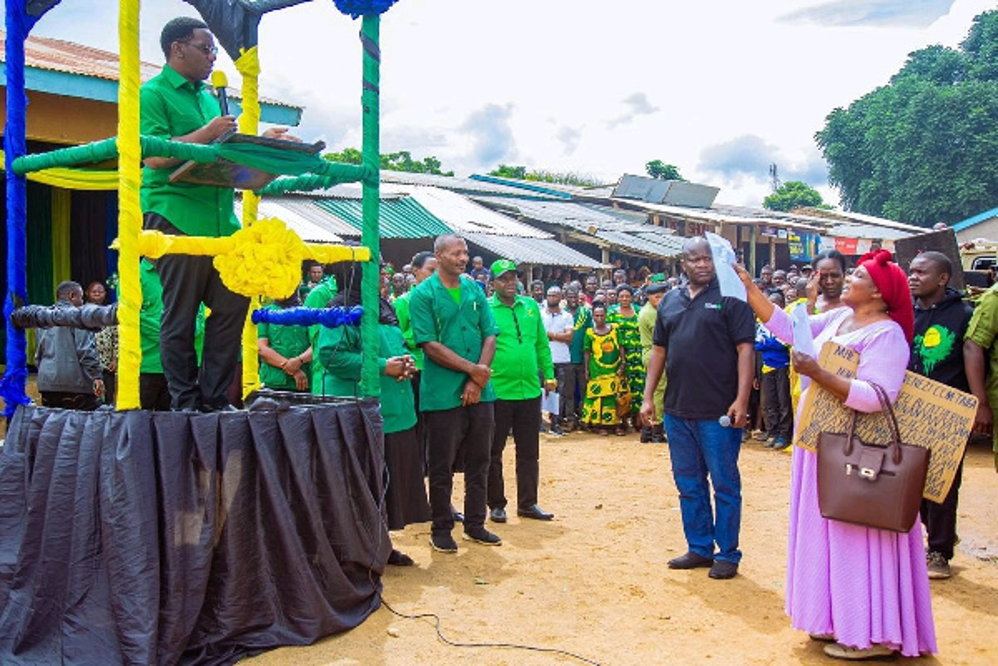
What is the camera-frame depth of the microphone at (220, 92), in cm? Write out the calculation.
Edges: (217, 70), (224, 115)
Physical size across the line of sight ≈ 22.6 cm
Size in pixels = √((224 − 217)² + (115 − 70)²) = 46 px
Focal length ≈ 900 px
Depth = focal length × physical size ÷ size in pixels = 900 × 22.6 ÷ 46 = 442.2 cm
